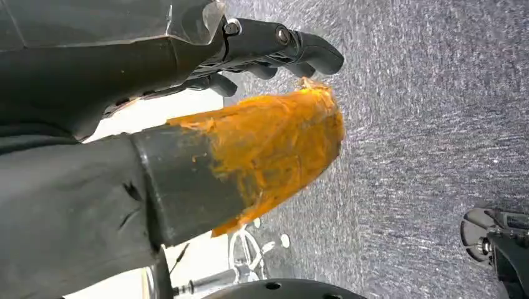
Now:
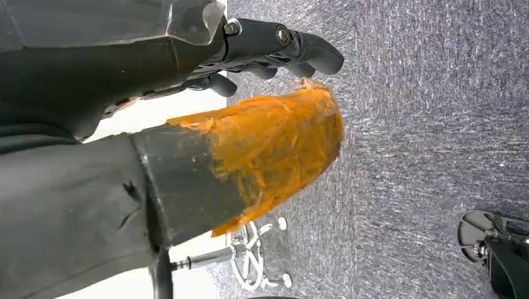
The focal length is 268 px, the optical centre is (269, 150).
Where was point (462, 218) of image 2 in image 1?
[463, 218]
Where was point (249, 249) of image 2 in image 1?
[252, 270]
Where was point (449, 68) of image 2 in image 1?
[434, 73]
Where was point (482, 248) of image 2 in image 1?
[486, 244]
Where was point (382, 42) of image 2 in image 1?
[370, 54]
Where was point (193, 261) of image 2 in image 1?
[195, 286]
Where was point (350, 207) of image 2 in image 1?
[352, 217]
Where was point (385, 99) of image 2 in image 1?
[377, 108]
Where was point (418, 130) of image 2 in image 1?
[412, 134]
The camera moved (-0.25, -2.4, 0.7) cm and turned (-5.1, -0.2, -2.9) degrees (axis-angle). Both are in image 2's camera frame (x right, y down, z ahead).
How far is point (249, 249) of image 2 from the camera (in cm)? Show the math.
Same point in image 1: (252, 270)
Lens distortion: small
With the camera's turn undone = (252, 270) rotated by (5.1, 0.2, 2.9) degrees = (248, 241)
Parallax in y = 241 − 249 = -8 px, too small to triangulate
Depth by eye ≈ 101.0 cm
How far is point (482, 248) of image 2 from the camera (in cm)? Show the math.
Same point in image 1: (486, 244)
Lens distortion: small
With the camera's turn undone = (486, 244) rotated by (5.1, 0.2, 2.9) degrees = (477, 229)
Parallax in y = 229 − 248 = -19 px
Pixels from centre = 229 − 150 = 79 px
Depth = (focal length × move down − pixels from centre × move ahead) / parallax = (268 × (-2.4) − 79 × 0.7) / (-19) = (-643.2 − 55.3) / (-19) = -698.5 / (-19) = 36.8 cm
